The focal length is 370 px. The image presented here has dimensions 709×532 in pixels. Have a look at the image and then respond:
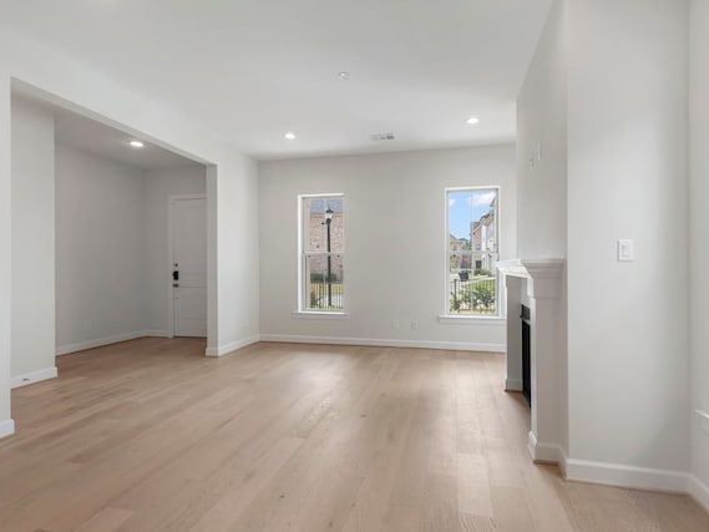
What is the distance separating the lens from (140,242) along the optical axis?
6.33 metres

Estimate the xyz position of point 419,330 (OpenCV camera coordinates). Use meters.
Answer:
(0.93, 0.92, 5.20)

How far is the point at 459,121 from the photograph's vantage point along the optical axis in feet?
13.6

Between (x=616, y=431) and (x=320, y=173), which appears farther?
(x=320, y=173)

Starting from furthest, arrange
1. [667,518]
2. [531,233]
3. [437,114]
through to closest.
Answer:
[437,114], [531,233], [667,518]

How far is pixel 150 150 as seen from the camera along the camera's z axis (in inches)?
207

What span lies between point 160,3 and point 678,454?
391 cm

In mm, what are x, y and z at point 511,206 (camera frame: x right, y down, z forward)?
(2129, -808, 4875)

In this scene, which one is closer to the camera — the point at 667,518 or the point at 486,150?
the point at 667,518

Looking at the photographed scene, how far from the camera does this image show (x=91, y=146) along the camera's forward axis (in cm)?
517

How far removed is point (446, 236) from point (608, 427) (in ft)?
11.5

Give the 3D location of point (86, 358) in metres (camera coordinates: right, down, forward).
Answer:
(-3.41, 1.18, 4.86)

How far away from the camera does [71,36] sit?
274 cm

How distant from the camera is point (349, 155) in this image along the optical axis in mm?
5477

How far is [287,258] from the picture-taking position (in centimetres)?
577

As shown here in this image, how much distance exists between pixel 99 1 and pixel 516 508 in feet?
12.2

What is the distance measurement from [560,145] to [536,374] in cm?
137

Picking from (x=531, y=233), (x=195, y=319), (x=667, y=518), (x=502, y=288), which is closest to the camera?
(x=667, y=518)

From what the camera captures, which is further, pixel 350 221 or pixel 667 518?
pixel 350 221

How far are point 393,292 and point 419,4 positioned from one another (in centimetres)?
364

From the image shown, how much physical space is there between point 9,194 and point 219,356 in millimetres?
2794

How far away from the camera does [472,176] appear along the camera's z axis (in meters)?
5.02

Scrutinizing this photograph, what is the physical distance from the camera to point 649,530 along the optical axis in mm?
1537
